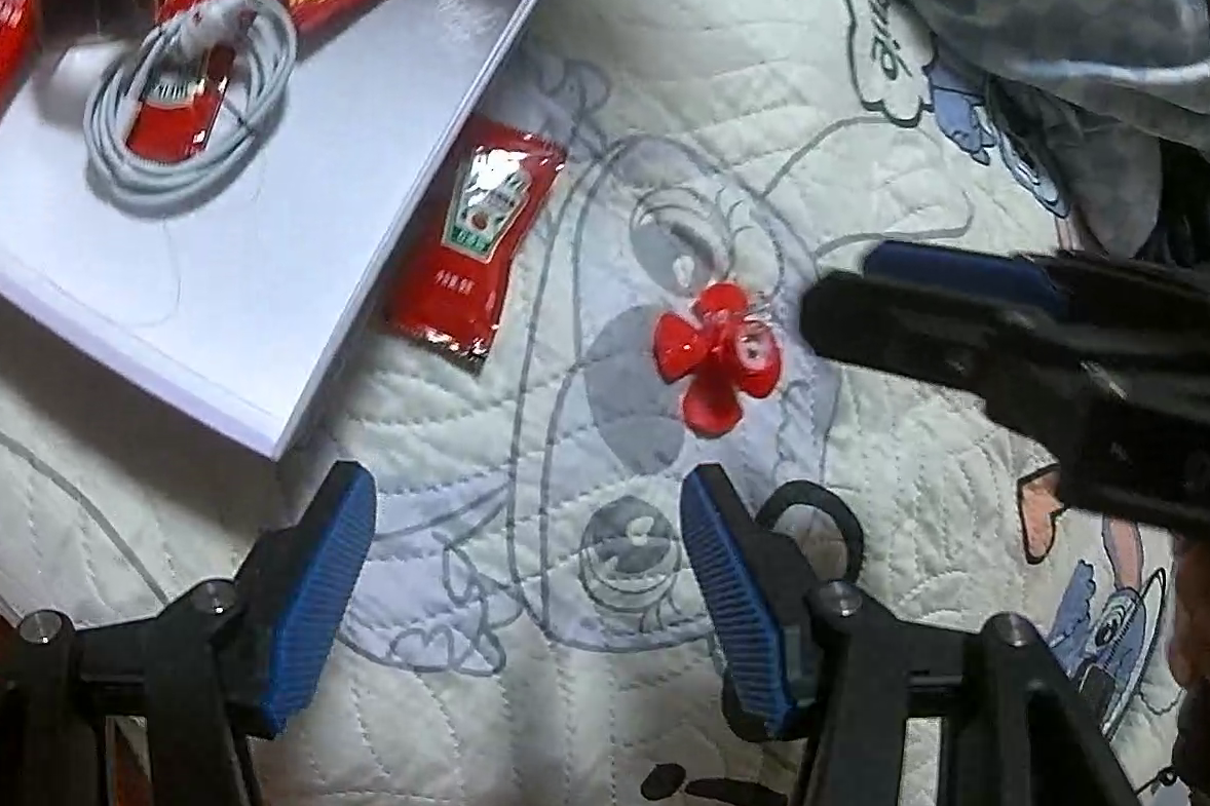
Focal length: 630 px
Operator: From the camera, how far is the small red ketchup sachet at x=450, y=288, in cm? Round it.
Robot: 20
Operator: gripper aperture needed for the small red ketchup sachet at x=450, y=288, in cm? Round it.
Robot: 3
